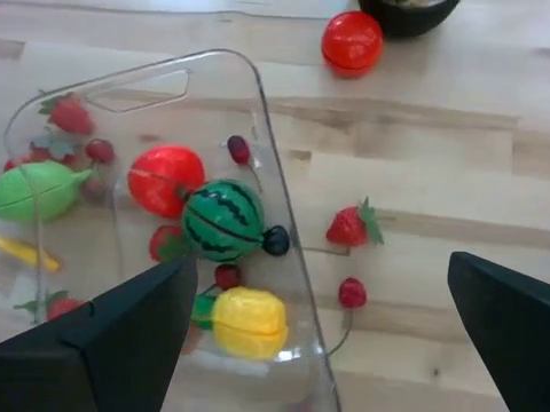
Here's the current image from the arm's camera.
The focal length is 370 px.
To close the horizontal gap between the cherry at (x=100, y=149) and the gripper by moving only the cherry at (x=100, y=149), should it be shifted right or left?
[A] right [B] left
A
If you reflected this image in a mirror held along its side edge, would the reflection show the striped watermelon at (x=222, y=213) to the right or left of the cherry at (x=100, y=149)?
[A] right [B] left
B
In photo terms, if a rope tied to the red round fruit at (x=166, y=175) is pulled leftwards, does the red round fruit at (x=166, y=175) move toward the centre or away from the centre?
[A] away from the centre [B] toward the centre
A
